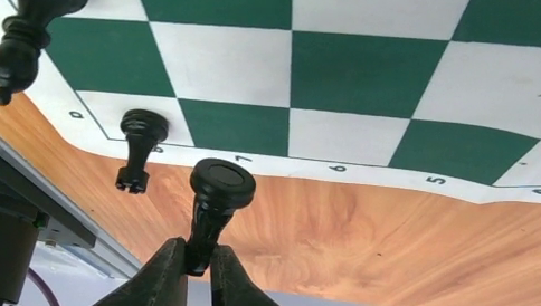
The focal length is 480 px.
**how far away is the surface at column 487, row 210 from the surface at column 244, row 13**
0.151 meters

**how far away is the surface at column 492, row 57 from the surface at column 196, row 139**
0.104 meters

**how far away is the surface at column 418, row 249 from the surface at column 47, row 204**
0.227 meters

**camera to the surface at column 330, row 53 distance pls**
0.129 meters

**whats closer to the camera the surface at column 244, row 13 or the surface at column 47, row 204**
the surface at column 244, row 13

